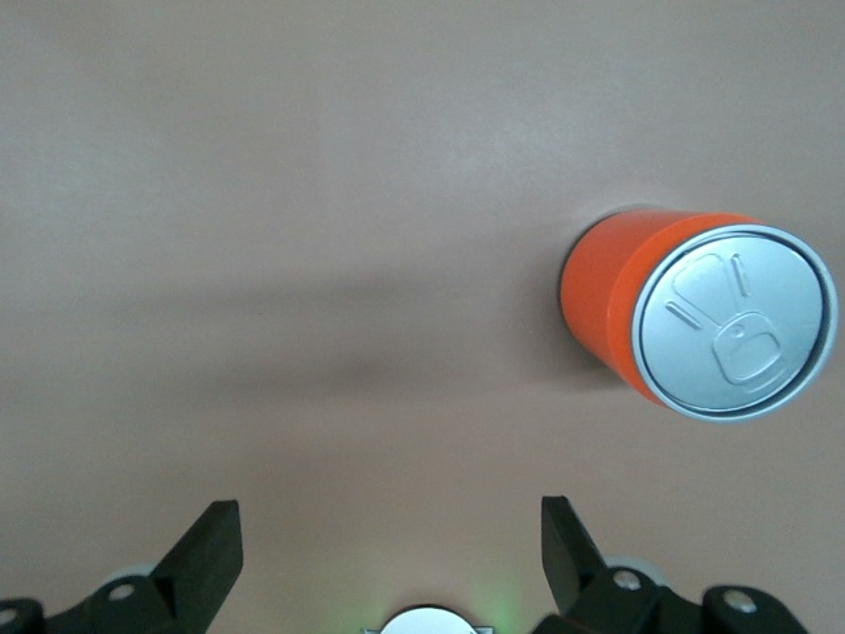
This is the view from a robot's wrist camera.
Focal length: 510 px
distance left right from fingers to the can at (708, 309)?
Right by 0.242 m.
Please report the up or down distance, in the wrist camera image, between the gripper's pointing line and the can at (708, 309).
Up by 0.038 m.
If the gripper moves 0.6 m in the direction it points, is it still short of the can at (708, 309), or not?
No.
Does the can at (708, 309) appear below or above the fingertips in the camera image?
Above.
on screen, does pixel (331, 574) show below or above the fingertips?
Below.
